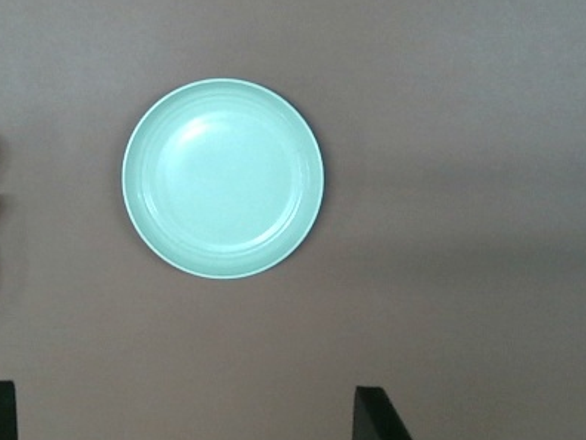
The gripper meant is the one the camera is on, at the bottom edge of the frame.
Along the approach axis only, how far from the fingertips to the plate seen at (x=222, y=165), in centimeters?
42.3 centimeters
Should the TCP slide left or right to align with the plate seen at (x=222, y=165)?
right
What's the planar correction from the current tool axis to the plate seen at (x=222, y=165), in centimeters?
right 1.0 centimeters, up 6.2 centimeters
